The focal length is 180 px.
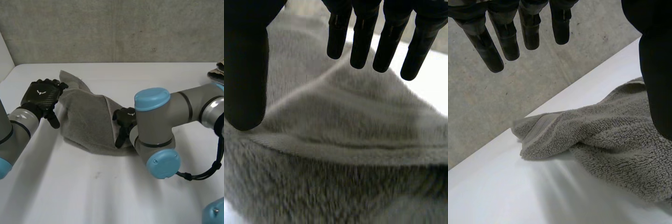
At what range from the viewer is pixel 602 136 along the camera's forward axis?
8.56 inches

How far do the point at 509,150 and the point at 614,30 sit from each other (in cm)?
58.6

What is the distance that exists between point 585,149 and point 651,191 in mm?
109

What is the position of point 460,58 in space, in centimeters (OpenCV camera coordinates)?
(-29.3, -15.8, 54.7)

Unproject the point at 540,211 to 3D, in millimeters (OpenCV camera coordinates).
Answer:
(-25, 127, 232)

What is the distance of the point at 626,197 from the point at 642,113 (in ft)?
0.335

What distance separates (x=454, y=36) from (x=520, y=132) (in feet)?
1.155

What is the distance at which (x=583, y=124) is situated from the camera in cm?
24.8

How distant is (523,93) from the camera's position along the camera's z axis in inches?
24.75

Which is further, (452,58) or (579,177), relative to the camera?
(452,58)

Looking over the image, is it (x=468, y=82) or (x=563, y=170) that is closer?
(x=563, y=170)

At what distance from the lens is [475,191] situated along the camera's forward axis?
37.1cm

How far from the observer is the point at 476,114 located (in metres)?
0.590

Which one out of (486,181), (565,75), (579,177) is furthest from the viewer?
(565,75)

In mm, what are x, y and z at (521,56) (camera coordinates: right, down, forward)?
(-126, -181, 605)

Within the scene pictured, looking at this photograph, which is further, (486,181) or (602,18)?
(602,18)

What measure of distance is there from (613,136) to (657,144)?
5.0 centimetres

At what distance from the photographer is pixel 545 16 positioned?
0.607 metres

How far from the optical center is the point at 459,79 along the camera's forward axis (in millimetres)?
557

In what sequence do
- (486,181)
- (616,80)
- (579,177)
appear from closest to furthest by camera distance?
(579,177) < (486,181) < (616,80)

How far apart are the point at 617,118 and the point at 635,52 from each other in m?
0.498

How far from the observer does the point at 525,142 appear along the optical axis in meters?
0.393

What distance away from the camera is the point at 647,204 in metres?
0.165
